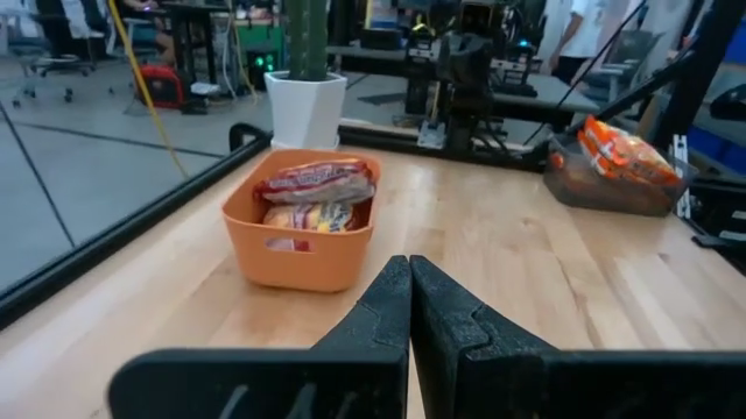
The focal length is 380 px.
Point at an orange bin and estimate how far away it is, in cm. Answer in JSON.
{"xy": [319, 269], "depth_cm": 35.1}
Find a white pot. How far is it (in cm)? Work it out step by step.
Location: (307, 100)
Edge pixels: (271, 109), (340, 111)
Apparent span = √((340 - 271)² + (111 - 109)²) = 69 px
Physical span ≈ 11.8 cm
Distance = focal length × physical span / apparent span = 380 × 11.8 / 69 = 65.0 cm
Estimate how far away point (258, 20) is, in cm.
490.4
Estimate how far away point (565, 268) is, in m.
0.449
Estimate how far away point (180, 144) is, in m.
3.119
